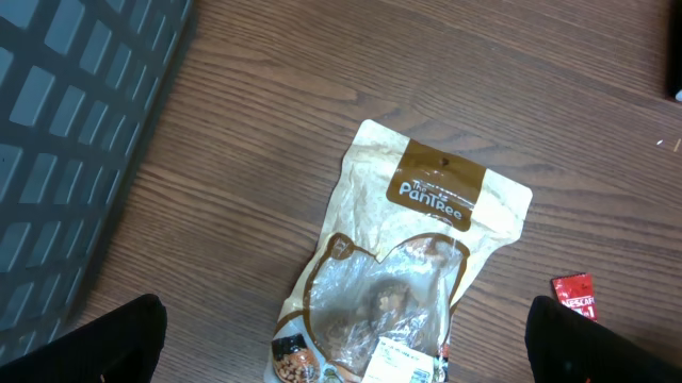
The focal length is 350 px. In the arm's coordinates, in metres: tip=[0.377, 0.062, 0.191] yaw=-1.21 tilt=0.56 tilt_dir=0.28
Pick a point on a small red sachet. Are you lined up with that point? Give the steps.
Small red sachet: pixel (573, 288)
Spot straight below the gripper: (327, 257)
Error right in the picture ≈ 0.213 m
Error up in the picture ≈ -0.026 m
Picture right, in the arm's axes = (cos(yaw), sin(yaw)) = (cos(-1.21), sin(-1.21)) = (0.353, -0.936)
Picture up, in the arm's axes = (-sin(yaw), cos(yaw)) = (0.936, 0.353)
Move = error right × picture right + error up × picture up = 0.213 × (0.353, -0.936) + (-0.026) × (0.936, 0.353) = (0.051, -0.209) m
New position = tip + move = (0.377, 0.062) + (0.051, -0.209) = (0.428, -0.147) m
Distance to move = √(0.051² + (-0.209)²) = 0.215 m
Lined up (within 0.02 m)? 0.215 ≥ 0.02, so no
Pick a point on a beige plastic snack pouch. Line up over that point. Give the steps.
Beige plastic snack pouch: pixel (424, 211)
Spot straight below the gripper: (327, 257)
Error right in the picture ≈ 0.074 m
Error up in the picture ≈ 0.038 m
Picture right, in the arm's axes = (cos(yaw), sin(yaw)) = (cos(-1.21), sin(-1.21)) = (0.353, -0.936)
Picture up, in the arm's axes = (-sin(yaw), cos(yaw)) = (0.936, 0.353)
Move = error right × picture right + error up × picture up = 0.074 × (0.353, -0.936) + 0.038 × (0.936, 0.353) = (0.062, -0.056) m
New position = tip + move = (0.377, 0.062) + (0.062, -0.056) = (0.439, 0.006) m
Distance to move = √(0.062² + (-0.056)²) = 0.084 m
Lined up to begin with (within 0.02 m)? 0.084 ≥ 0.02, so no
